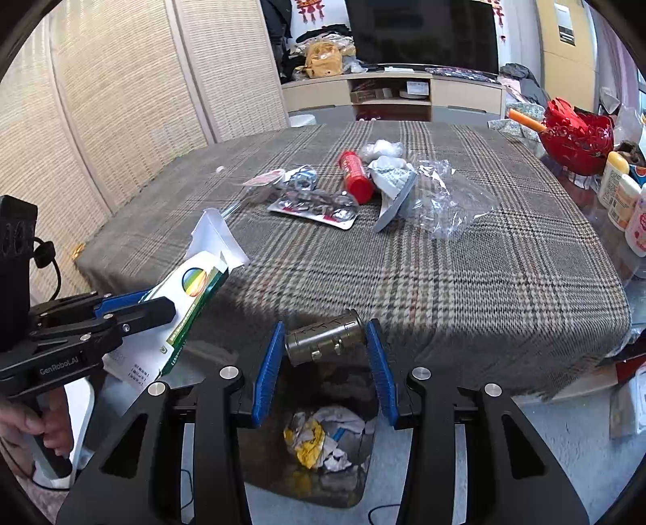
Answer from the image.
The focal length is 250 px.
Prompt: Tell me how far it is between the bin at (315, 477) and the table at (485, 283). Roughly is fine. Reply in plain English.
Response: Around 444 millimetres, point to point.

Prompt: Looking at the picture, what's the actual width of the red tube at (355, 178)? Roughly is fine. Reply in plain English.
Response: About 27 millimetres across.

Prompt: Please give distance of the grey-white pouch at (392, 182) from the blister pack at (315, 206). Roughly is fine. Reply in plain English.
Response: Just about 91 millimetres.

